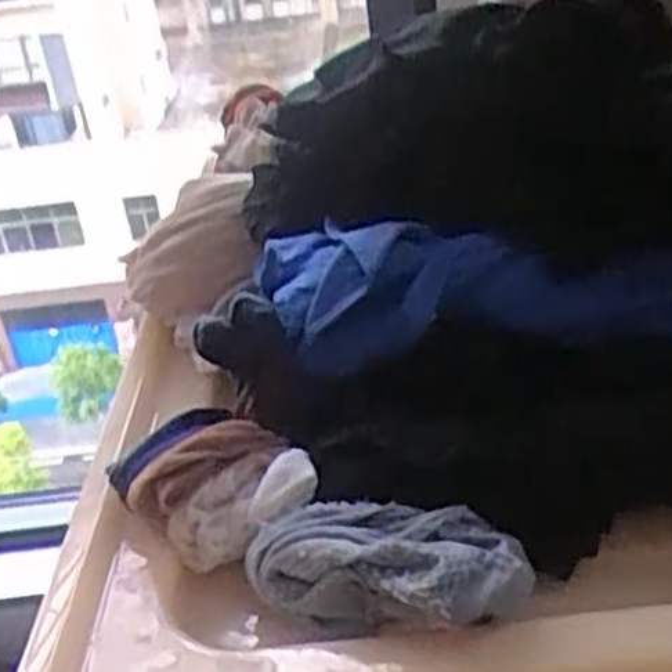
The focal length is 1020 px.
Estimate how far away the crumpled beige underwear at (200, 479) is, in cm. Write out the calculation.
Edges: (180, 559), (307, 453)
Physical span ≈ 7.9 cm
Span in the image = √((307 - 180)² + (559 - 453)²) = 165 px
Distance = focal length × physical span / span in the image = 1020 × 7.9 / 165 = 48.8 cm
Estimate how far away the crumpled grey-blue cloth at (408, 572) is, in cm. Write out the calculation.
Edges: (244, 565), (531, 565)
Physical span ≈ 12.7 cm
Span in the image = 531 - 244 = 287 px
Distance = focal length × physical span / span in the image = 1020 × 12.7 / 287 = 45.1 cm
